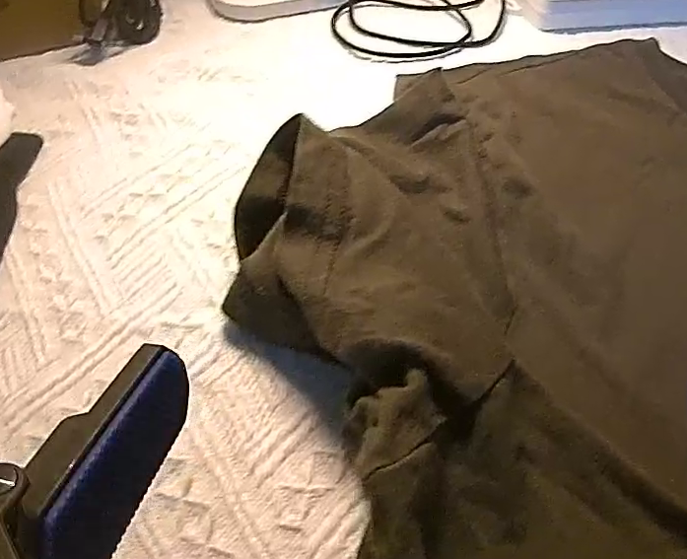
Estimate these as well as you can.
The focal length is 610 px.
Looking at this photo, what's the depth of the point at (319, 393)? Roughly 0.212 metres from the viewpoint.
how far is the point at (487, 231) from the point at (319, 423) in real life I'd say 0.103 metres.
How far into the scene is the point at (372, 187), counting from the camera? The depth is 0.224 metres.
What's the z-distance of the point at (377, 345) from the camera? Depth: 0.178 metres.
For this image, determine the depth of the point at (248, 260). The point at (248, 260) sits about 0.219 metres away.
Checking: how far is the point at (394, 100) from my camera right now? I'd estimate 0.297 metres.
What depth does the camera see the point at (319, 423) at? About 0.205 metres.
